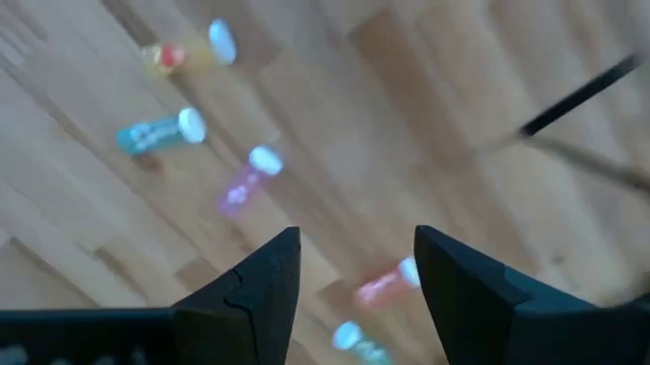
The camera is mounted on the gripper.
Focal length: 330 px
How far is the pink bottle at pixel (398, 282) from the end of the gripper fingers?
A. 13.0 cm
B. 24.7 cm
B.

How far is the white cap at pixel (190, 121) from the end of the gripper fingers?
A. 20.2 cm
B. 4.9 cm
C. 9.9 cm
A.

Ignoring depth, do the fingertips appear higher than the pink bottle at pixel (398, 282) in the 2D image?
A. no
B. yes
B.

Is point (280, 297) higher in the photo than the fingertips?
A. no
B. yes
A.

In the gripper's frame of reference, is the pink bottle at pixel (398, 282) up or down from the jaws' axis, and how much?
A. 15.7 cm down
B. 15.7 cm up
A.

